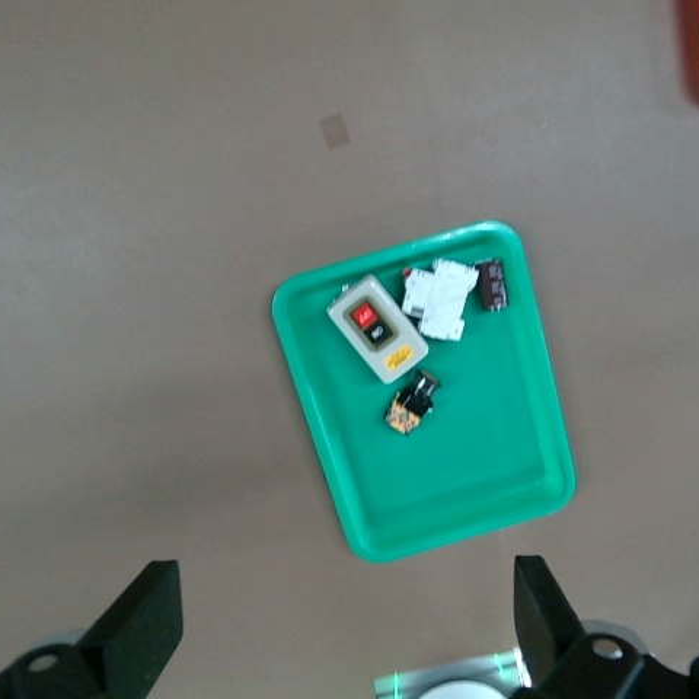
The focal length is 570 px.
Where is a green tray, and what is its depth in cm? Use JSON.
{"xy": [484, 466], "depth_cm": 64.2}
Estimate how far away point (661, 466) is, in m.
0.660
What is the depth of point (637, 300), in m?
0.617
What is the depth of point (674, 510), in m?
0.673
